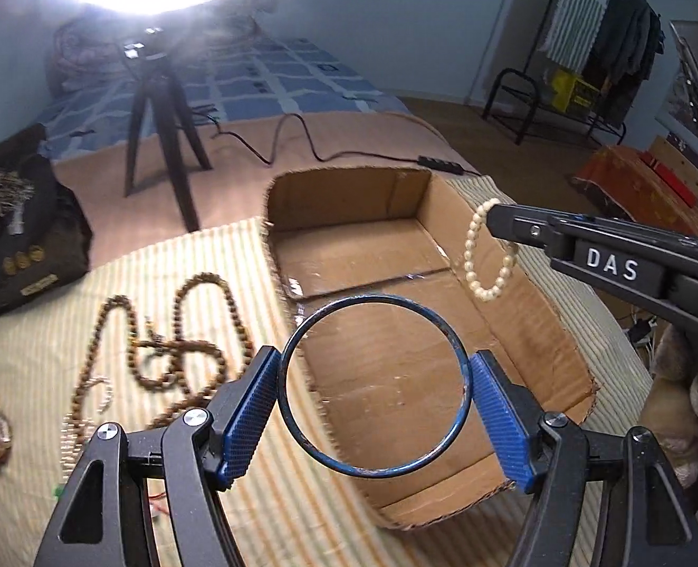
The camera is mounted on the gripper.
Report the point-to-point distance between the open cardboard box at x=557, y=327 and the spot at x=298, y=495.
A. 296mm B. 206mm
B
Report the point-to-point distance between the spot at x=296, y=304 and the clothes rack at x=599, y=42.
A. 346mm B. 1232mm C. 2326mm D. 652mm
C
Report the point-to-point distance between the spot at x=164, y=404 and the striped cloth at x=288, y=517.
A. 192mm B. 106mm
B
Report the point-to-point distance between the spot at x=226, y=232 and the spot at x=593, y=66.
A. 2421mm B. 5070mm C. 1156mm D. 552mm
A
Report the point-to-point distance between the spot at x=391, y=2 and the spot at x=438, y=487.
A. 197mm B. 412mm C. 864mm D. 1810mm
D
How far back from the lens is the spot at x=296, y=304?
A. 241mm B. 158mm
A
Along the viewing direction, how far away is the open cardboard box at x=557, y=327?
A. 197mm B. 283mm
A
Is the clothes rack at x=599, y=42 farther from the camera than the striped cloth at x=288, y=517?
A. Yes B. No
A
